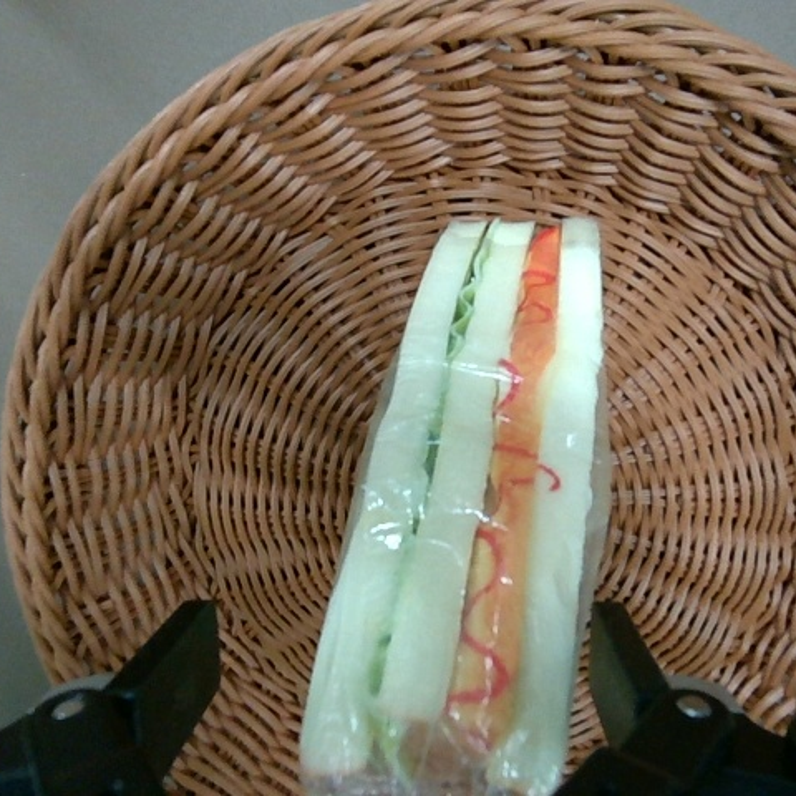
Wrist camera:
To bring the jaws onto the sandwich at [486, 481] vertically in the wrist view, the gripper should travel 4.0 cm up.
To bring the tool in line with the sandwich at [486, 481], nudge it right.
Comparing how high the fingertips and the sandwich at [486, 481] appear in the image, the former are lower.
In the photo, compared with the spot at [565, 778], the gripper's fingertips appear higher.
